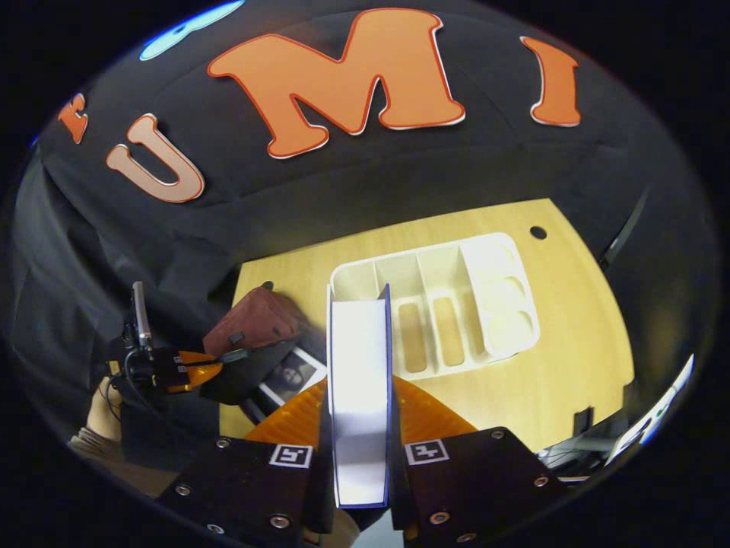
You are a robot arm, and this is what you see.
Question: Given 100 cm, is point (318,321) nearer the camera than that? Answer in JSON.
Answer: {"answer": true}

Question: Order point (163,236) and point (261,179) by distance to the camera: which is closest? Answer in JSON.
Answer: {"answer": "point (261,179)"}

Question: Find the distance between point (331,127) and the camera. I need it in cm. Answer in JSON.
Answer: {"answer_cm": 34.7}

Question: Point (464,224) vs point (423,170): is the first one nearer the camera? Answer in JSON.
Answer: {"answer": false}

